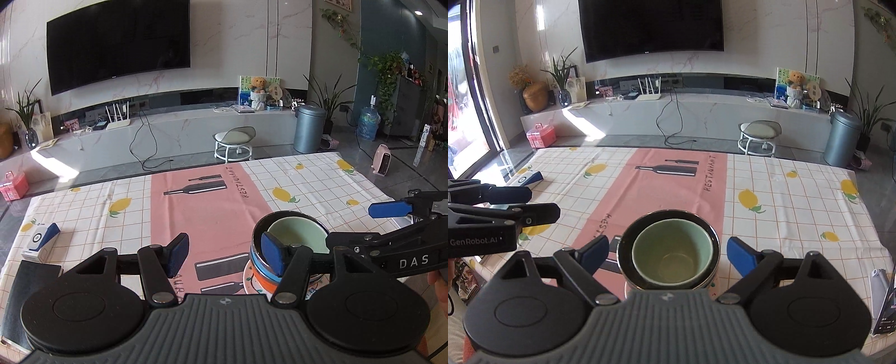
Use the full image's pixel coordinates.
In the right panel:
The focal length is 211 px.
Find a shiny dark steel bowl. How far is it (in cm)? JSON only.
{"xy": [627, 244], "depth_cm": 25.8}
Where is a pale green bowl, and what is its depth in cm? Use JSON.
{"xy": [672, 253], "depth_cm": 27.8}
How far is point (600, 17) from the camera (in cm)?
123.9
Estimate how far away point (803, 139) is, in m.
1.34
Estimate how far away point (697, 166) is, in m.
0.58
